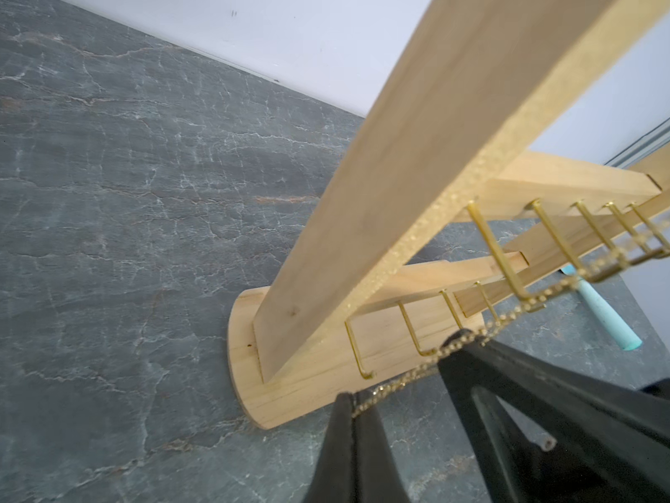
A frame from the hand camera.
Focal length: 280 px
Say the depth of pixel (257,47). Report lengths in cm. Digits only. 37.8
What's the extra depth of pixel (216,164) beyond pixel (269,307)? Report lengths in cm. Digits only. 10.9
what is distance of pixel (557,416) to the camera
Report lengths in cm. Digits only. 7.4
